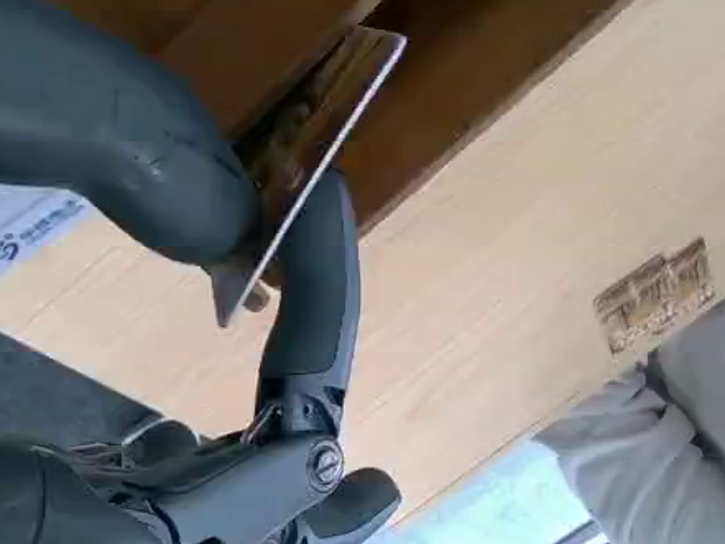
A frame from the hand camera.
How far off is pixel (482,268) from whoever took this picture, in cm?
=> 42.3 centimeters
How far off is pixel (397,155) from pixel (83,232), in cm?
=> 17.4 centimeters
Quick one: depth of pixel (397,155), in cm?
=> 15.9 centimeters
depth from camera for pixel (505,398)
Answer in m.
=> 0.534 meters
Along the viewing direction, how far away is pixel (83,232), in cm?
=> 28.3 centimeters
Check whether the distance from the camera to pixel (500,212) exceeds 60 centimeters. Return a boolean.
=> False
